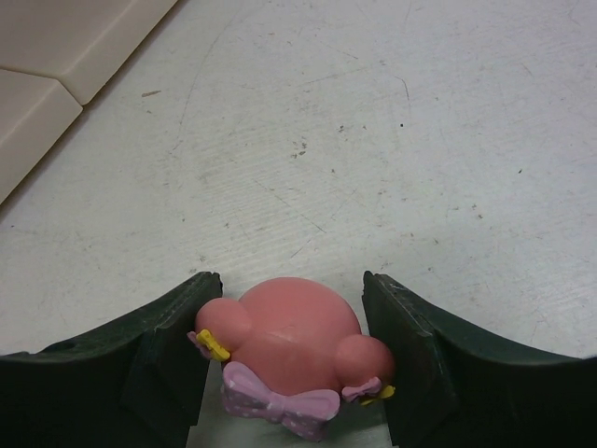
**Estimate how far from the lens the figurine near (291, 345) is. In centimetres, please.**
9.5 cm.

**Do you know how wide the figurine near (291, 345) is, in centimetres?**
4.4 cm.

